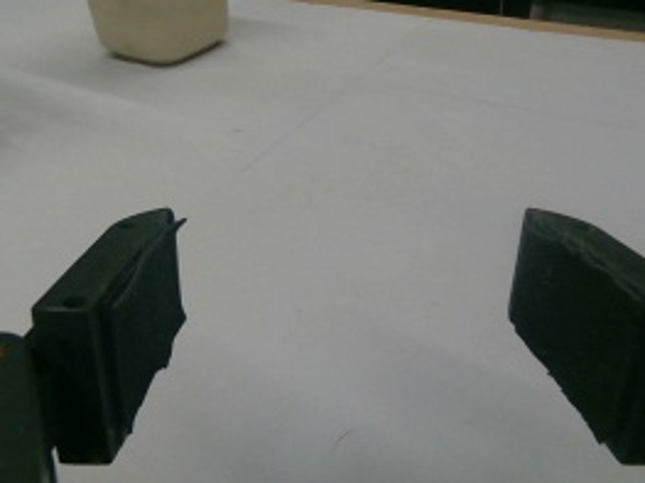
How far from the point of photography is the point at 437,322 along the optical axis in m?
0.182

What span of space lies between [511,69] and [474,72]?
0.026m

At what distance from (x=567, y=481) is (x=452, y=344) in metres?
0.050

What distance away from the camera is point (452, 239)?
0.217 meters

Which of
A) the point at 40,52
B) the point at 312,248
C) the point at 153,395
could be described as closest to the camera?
the point at 153,395

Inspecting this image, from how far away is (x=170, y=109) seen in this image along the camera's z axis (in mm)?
317

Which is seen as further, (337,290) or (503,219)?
(503,219)

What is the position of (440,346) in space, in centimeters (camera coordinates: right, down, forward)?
(3.8, 3.4, 17.4)

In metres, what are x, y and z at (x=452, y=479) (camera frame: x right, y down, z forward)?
(0.034, 0.062, 0.140)

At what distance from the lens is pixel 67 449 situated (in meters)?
0.073

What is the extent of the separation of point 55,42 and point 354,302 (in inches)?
14.71

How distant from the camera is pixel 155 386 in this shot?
16.3 cm

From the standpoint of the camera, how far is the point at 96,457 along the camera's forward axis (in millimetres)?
73

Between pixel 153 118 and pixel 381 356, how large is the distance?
0.690 feet

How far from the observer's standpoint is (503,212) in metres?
0.231

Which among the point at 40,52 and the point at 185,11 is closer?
the point at 185,11

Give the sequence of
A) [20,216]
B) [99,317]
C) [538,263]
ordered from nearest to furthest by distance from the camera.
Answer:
1. [99,317]
2. [538,263]
3. [20,216]

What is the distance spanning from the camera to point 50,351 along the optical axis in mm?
69

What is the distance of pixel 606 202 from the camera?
237 mm

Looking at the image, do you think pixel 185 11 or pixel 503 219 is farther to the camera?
pixel 185 11

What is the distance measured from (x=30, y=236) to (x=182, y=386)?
0.111 m

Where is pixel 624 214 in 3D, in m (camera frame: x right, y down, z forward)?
(0.128, -0.011, 0.229)

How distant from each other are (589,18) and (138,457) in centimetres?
168.1
